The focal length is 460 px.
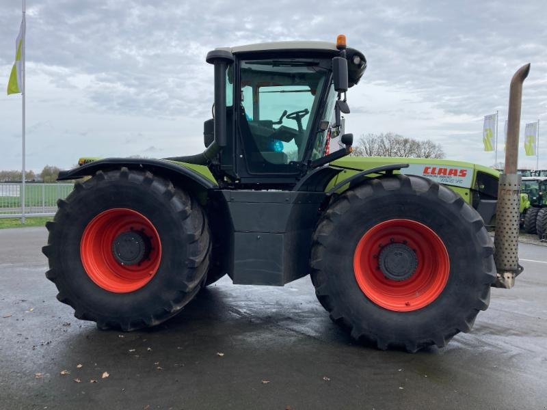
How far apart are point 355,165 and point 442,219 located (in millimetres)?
1109

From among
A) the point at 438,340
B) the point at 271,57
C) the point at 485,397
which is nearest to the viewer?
the point at 485,397

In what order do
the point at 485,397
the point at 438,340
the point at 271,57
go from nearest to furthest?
the point at 485,397 → the point at 438,340 → the point at 271,57

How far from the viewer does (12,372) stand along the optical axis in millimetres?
3270

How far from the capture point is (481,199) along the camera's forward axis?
4691mm

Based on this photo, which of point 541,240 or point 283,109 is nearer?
point 283,109

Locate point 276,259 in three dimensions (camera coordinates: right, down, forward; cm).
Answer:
(3, 48, 406)

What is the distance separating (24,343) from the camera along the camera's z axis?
12.7 ft

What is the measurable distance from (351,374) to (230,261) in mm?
1499

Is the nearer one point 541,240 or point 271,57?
point 271,57

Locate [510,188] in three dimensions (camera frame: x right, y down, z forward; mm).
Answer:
(2072, -146, 4008)

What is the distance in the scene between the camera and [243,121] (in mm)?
4512

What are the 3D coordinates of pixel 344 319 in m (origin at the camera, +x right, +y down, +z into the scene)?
(0.59, 0.95, 3.80)

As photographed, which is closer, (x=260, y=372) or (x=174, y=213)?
(x=260, y=372)

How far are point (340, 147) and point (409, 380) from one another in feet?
7.30

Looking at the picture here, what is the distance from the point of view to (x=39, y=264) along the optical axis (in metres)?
7.96

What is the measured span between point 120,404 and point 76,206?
80.5 inches

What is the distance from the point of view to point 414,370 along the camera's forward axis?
3412mm

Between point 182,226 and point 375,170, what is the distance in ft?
5.70

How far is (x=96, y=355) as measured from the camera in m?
3.60

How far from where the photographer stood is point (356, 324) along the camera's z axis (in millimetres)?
3779

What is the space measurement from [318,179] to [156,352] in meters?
2.14

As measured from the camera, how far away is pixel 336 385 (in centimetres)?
314
